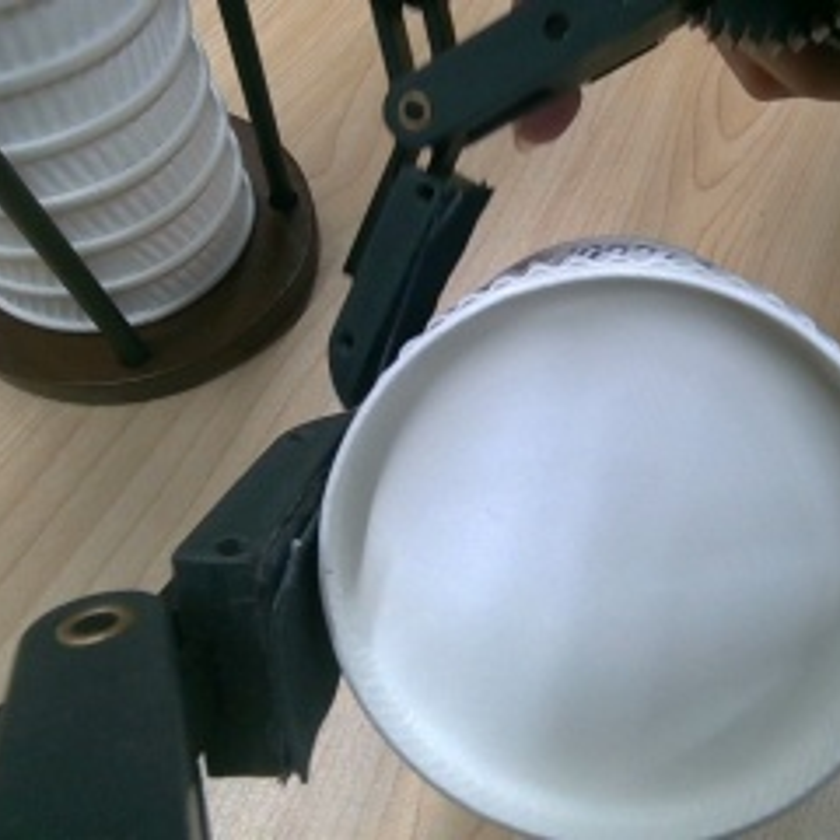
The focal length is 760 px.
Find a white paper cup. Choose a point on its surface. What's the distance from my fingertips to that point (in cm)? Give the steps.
Where the fingertips would meet: pixel (598, 470), depth ≈ 11.4 cm
White paper cup: pixel (628, 551), depth ≈ 7.5 cm
Ahead = object depth − fingertip depth = 7.5 − 11.4 = -3.9 cm
Right of the fingertips ≈ 0.0 cm
Down from the fingertips ≈ 0.5 cm
Total distance = √(ahead² + right² + down²) = √((-3.9)² + 0.0² + 0.5²) = 3.9 cm
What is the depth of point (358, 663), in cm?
7.7
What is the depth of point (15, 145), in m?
0.148
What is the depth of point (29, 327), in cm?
20.2
